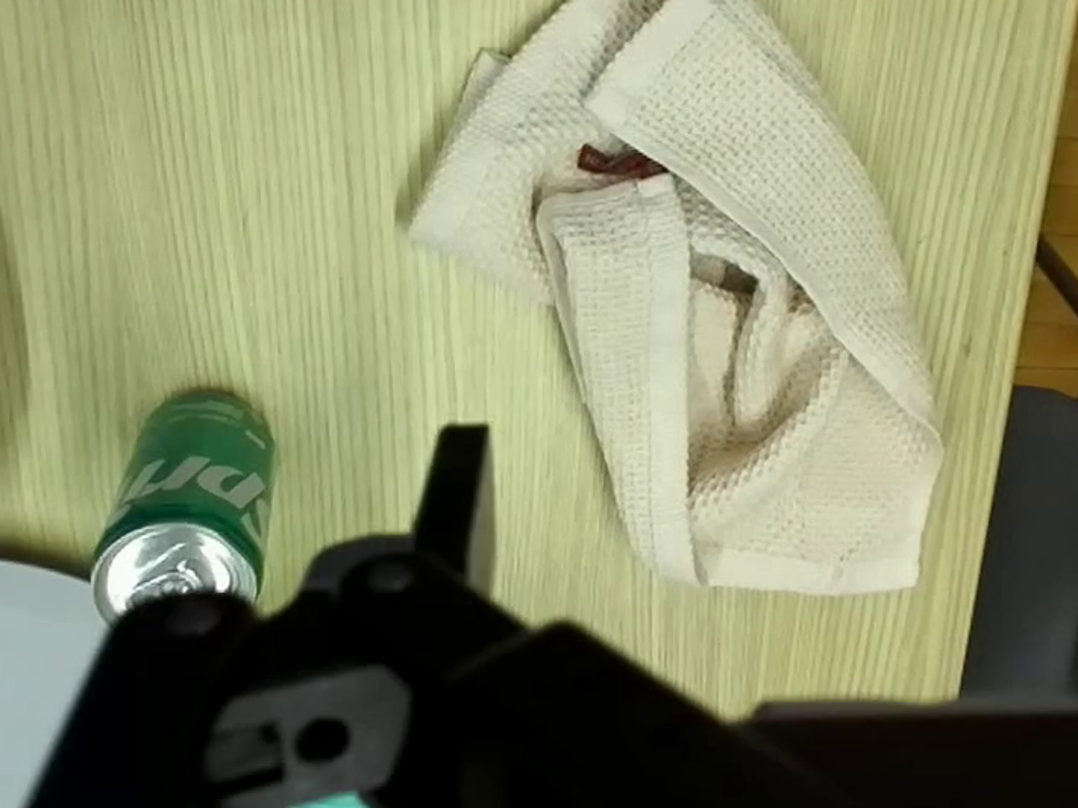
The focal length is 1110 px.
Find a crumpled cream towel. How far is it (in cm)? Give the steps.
Position in the image: (801, 153)
Opposite edges: (583, 400), (875, 192)
Apparent size = √((875 − 583)² + (400 − 192)²) = 359 px
Actual size ≈ 15.6 cm
Distance from the camera = focal length × actual size ÷ apparent size = 1110 × 15.6 ÷ 359 = 48.2 cm
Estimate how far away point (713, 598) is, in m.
0.565
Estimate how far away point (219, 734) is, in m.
0.096
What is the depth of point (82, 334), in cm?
44.9
